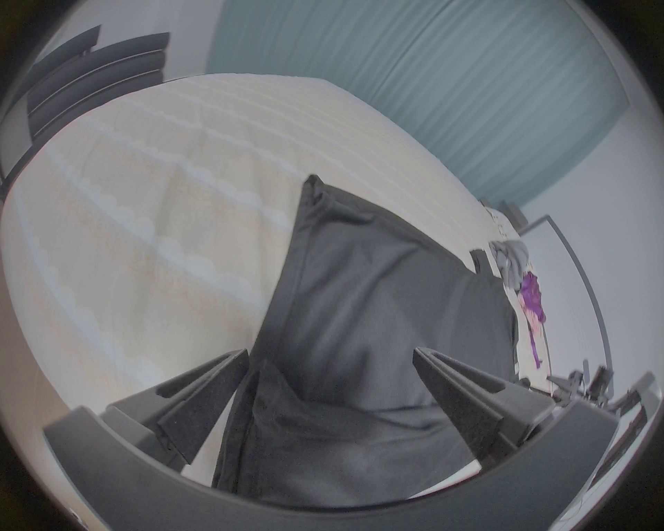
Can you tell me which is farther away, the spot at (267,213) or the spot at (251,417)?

the spot at (267,213)

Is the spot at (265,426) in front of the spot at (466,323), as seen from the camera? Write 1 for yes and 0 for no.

1

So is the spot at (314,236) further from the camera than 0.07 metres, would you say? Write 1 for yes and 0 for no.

1

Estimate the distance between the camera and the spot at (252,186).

about 0.163 metres

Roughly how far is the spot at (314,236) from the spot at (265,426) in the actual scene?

about 0.148 metres

